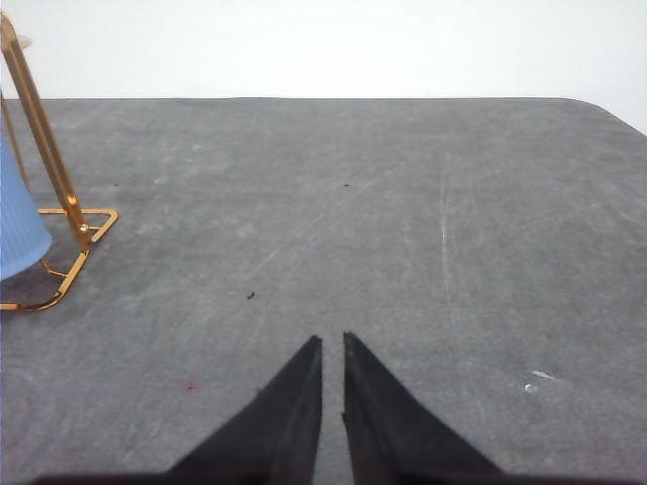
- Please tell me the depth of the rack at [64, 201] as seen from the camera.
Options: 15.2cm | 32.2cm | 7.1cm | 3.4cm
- 32.2cm
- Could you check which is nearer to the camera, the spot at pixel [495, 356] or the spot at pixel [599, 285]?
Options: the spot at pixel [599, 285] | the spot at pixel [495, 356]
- the spot at pixel [495, 356]
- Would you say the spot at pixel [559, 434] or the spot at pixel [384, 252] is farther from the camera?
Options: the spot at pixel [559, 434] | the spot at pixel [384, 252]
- the spot at pixel [384, 252]
